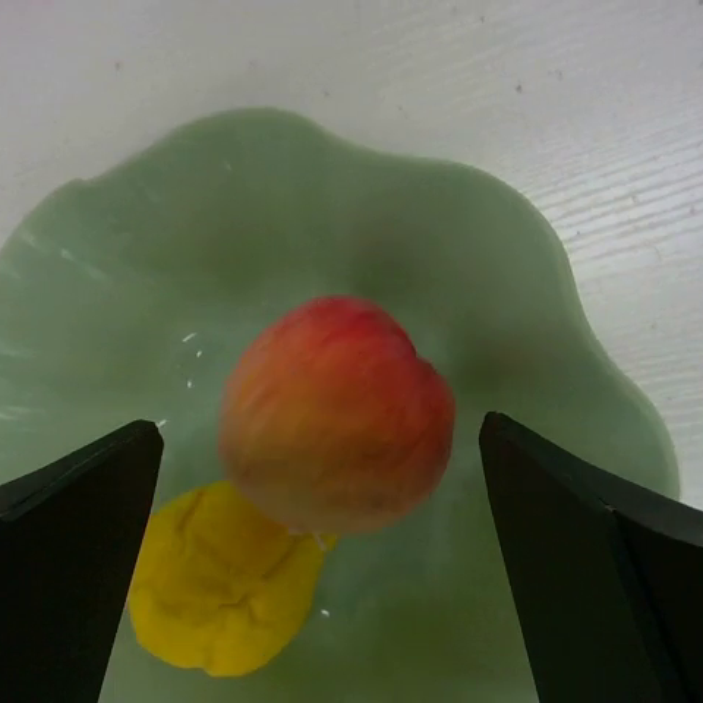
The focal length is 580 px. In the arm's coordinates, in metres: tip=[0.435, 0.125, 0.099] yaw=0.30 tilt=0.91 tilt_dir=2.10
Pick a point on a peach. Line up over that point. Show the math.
Peach: at (337, 431)
Spot straight below the gripper: (318, 431)
Gap right in the image ≈ 0.007 m
Gap up in the image ≈ 0.001 m
Image right, in the arm's axes = (cos(yaw), sin(yaw)) = (cos(0.30), sin(0.30)) = (0.955, 0.296)
Image up, in the arm's axes = (-sin(yaw), cos(yaw)) = (-0.296, 0.955)
Move = gap right × image right + gap up × image up = 0.007 × (0.955, 0.296) + 0.001 × (-0.296, 0.955) = (0.006, 0.003) m
Goal = tip + move = (0.435, 0.125) + (0.006, 0.003) = (0.441, 0.128) m
Length of the move = √(0.006² + 0.003²) = 0.007 m
Already lined up (within 0.02 m)? 0.007 < 0.02, so yes
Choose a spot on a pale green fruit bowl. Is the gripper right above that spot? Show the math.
Pale green fruit bowl: at (116, 311)
Spot straight below the gripper: (318, 431)
Gap right in the image ≈ -0.087 m
Gap up in the image ≈ 0.037 m
Image right, in the arm's axes = (cos(yaw), sin(yaw)) = (cos(0.30), sin(0.30)) = (0.955, 0.296)
Image up, in the arm's axes = (-sin(yaw), cos(yaw)) = (-0.296, 0.955)
Move = gap right × image right + gap up × image up = -0.087 × (0.955, 0.296) + 0.037 × (-0.296, 0.955) = (-0.094, 0.010) m
Goal = tip + move = (0.435, 0.125) + (-0.094, 0.010) = (0.341, 0.135) m
Length of the move = √((-0.094)² + 0.010²) = 0.095 m
Lined up (within 0.02 m)? 0.095 ≥ 0.02, so no
